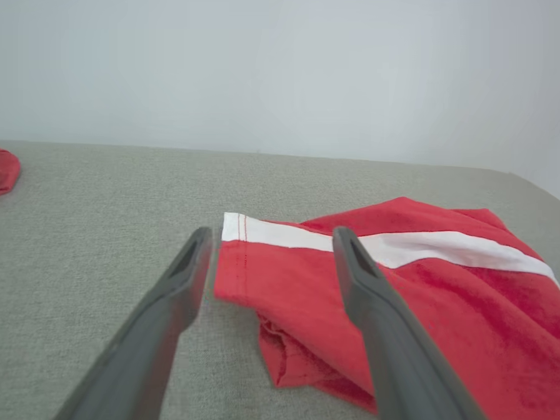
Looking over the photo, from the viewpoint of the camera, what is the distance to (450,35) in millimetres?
563

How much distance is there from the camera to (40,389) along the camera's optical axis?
0.469 ft

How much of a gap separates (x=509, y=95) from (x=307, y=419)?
2.633 ft

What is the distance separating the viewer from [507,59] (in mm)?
626

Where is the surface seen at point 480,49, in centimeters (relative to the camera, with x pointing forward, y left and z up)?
(59.6, -39.0, 31.3)

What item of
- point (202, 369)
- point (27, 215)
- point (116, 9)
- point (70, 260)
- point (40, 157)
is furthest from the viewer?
point (116, 9)

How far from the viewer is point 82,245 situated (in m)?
0.215

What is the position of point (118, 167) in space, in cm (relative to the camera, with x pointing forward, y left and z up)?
(31.4, 17.1, 4.4)

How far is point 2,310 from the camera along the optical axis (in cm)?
16.7

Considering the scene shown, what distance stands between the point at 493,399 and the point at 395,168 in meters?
0.355

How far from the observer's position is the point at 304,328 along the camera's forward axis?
0.548ft

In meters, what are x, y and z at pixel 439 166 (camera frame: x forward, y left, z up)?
(0.534, -0.272, 0.075)

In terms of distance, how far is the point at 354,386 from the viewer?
176 mm

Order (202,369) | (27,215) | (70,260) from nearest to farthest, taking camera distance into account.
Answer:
(202,369)
(70,260)
(27,215)

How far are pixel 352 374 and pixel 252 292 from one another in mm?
67

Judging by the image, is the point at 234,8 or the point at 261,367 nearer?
the point at 261,367

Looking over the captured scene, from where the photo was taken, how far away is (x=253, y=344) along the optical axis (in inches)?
7.30

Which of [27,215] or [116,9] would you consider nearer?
[27,215]

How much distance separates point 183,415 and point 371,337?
0.126 m

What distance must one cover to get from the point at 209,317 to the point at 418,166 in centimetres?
43.9

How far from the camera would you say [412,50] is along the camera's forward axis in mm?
562

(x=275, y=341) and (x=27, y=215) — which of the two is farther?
(x=27, y=215)

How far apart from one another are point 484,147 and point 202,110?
2.199ft
